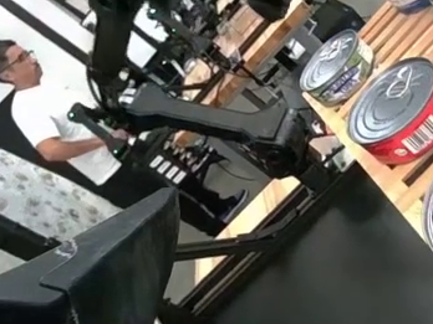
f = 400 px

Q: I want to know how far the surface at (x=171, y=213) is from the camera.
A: About 3.9 inches from the camera.
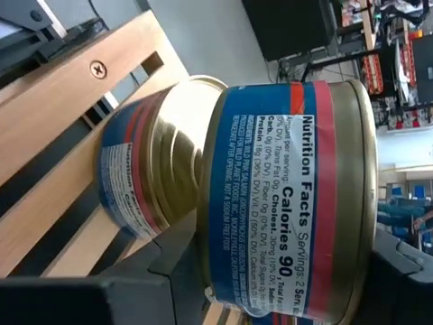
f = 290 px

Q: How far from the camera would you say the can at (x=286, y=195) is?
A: I'd say 2.9 inches.
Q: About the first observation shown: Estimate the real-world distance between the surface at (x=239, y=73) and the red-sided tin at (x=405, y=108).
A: About 52.6 inches.
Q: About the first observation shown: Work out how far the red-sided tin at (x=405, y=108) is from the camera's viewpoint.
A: Somewhere near 11.1 inches.
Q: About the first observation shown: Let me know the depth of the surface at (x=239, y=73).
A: 62.3 inches from the camera.
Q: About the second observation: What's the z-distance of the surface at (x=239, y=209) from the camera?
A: 3.1 inches from the camera.
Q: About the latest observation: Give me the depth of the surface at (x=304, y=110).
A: Around 3.2 inches.
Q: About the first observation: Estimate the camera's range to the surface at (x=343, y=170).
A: I'd say 24.6 inches.
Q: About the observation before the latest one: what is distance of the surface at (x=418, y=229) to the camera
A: It's 9.9 inches away.
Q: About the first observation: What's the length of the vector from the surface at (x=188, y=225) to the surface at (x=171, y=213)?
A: Straight line: 81.5 inches.
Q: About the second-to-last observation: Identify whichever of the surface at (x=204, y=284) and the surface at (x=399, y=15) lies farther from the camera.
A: The surface at (x=204, y=284) is farther.
